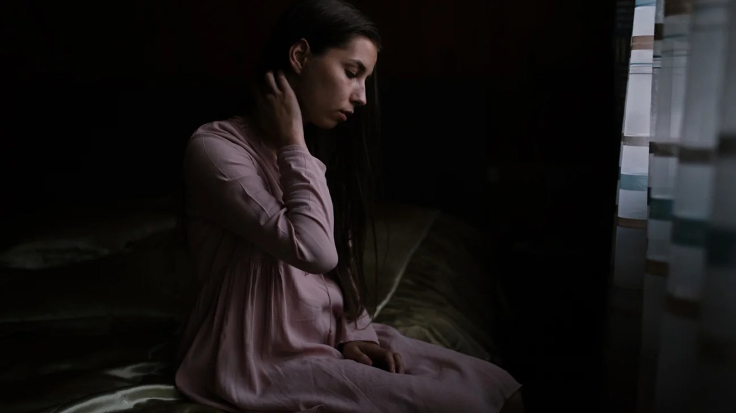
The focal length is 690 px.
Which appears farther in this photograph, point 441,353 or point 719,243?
point 441,353

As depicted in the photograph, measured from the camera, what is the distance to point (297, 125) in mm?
1058

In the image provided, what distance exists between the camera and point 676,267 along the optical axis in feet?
2.31

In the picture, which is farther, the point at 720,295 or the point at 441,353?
the point at 441,353

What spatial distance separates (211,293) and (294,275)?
0.14 meters

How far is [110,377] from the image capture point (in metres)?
1.25

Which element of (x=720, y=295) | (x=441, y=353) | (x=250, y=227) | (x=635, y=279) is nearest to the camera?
(x=720, y=295)

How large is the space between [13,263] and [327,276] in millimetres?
1070

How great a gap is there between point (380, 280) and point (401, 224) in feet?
1.20

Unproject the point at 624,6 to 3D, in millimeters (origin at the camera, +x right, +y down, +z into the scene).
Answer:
(747, -583, 1997)

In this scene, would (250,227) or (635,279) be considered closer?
(250,227)

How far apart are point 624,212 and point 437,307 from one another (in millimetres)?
558

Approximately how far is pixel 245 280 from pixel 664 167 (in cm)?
61

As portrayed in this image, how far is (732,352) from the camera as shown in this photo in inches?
24.5

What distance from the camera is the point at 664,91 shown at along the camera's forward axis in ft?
2.72

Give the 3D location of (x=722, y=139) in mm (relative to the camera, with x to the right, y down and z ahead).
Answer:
(315, -60, 610)

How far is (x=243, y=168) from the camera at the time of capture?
103 cm

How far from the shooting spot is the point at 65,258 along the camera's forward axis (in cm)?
188

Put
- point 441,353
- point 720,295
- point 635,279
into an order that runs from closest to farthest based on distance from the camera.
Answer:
point 720,295
point 441,353
point 635,279

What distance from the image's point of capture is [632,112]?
1.39 metres

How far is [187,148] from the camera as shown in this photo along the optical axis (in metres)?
1.05

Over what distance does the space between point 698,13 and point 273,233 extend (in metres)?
0.60

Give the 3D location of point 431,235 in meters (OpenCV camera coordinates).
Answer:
(0.20, 0.09, 2.20)
